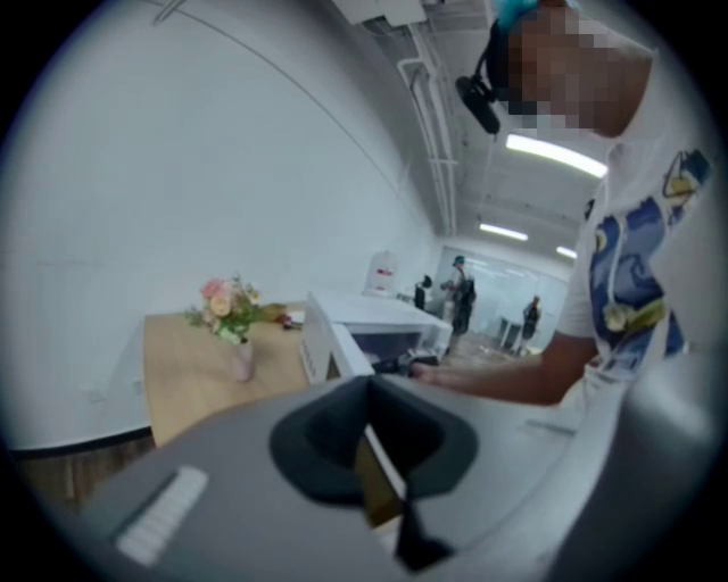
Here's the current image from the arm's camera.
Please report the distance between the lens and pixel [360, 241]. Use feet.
About 5.4 feet from the camera.
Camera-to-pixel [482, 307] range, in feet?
The camera is 14.0 feet from pixel [482, 307].
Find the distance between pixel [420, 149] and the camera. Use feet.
7.3 feet from the camera.
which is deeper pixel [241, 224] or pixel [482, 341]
Pixel [482, 341], it's more distant.
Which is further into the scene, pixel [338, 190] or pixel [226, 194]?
Pixel [338, 190], it's more distant.
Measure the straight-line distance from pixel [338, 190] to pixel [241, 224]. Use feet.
Roughly 2.5 feet.
